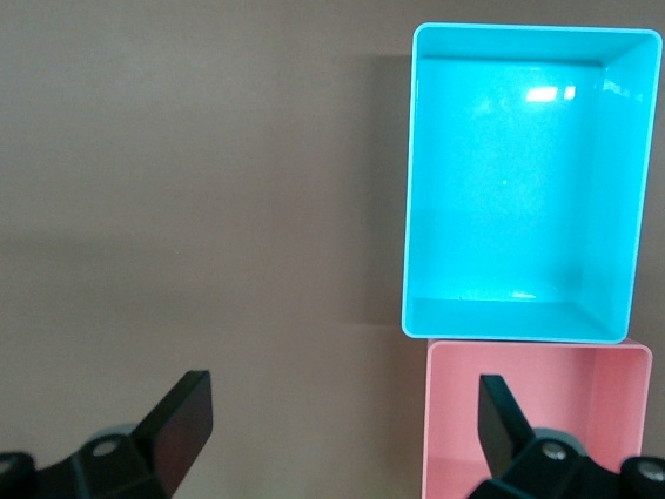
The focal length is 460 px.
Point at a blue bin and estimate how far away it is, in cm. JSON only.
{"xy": [531, 116], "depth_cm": 54.9}
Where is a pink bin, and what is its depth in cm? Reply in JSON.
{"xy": [580, 390], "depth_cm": 59.5}
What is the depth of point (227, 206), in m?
0.572
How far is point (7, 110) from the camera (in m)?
0.559
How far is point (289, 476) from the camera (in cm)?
62.6
